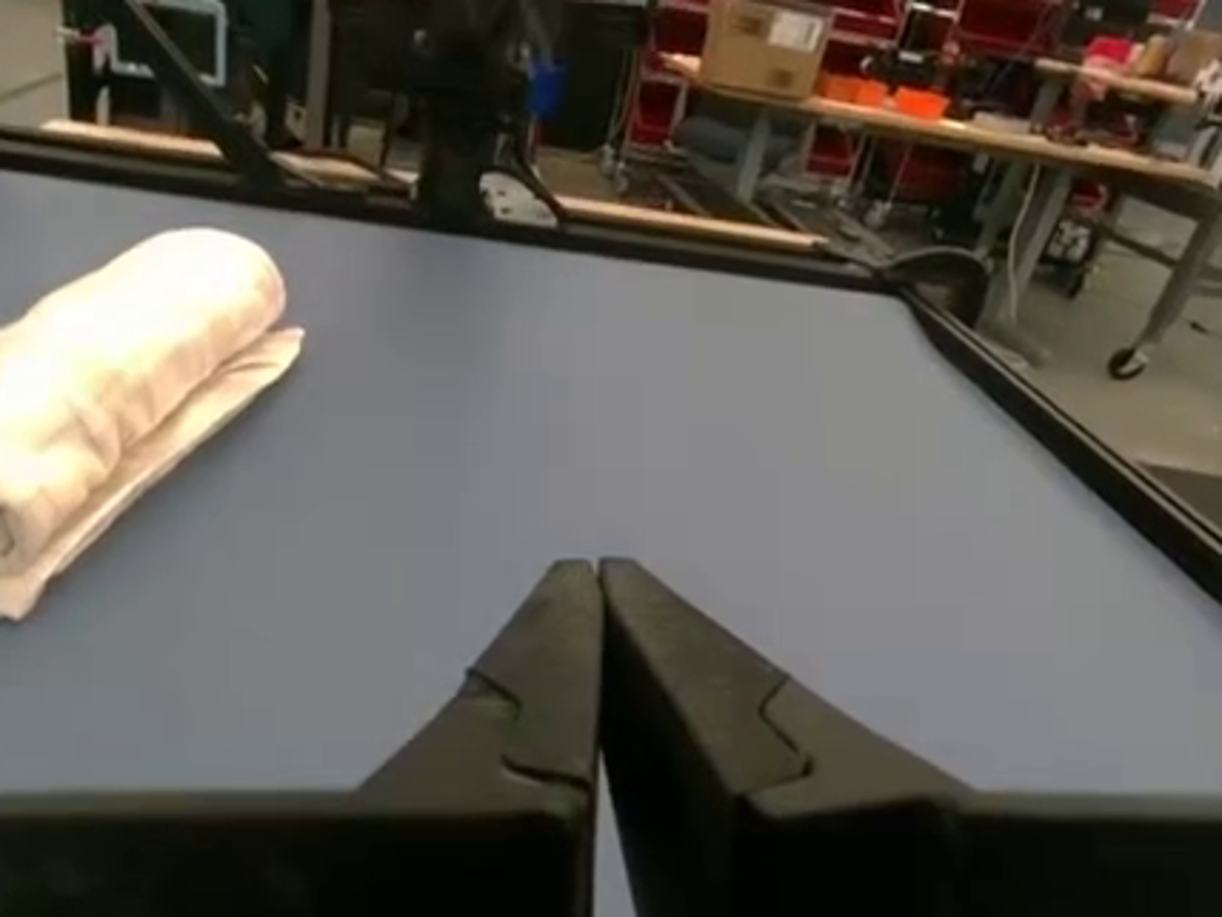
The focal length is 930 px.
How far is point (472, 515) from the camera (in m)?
0.37
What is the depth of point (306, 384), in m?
0.44
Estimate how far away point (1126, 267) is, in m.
3.97
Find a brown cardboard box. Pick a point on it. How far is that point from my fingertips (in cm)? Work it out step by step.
Where the fingertips would meet: at (599, 597), depth ≈ 10.9 cm
Brown cardboard box: at (769, 32), depth ≈ 248.8 cm
Ahead = object depth − fingertip depth = 248.8 − 10.9 = 237.9 cm
Right of the fingertips ≈ 68.8 cm
Down from the fingertips ≈ -111.0 cm
Straight-line distance = √(ahead² + right² + down²) = √(237.9² + 68.8² + (-111.0)²) = 271.4 cm
